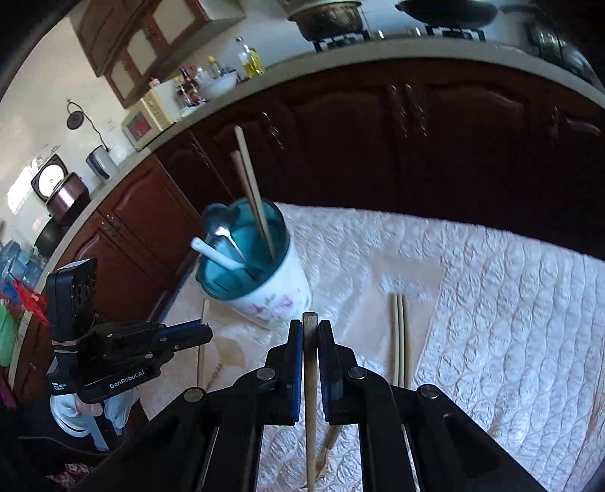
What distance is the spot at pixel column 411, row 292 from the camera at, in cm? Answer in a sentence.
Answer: The distance from the camera to the spot at pixel column 411, row 292 is 26.6 cm.
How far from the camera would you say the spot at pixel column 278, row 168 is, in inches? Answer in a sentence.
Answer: The estimated depth of the spot at pixel column 278, row 168 from the camera is 31.1 in.
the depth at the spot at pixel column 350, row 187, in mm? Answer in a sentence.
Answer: In this image, the depth of the spot at pixel column 350, row 187 is roughly 739 mm.
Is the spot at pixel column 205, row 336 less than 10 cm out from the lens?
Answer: no
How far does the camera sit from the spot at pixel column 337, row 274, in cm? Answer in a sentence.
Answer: Seen from the camera, the spot at pixel column 337, row 274 lies at a depth of 32.4 cm.
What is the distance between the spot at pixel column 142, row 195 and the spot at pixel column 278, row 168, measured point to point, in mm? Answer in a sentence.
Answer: The real-world distance between the spot at pixel column 142, row 195 and the spot at pixel column 278, row 168 is approximately 759 mm.
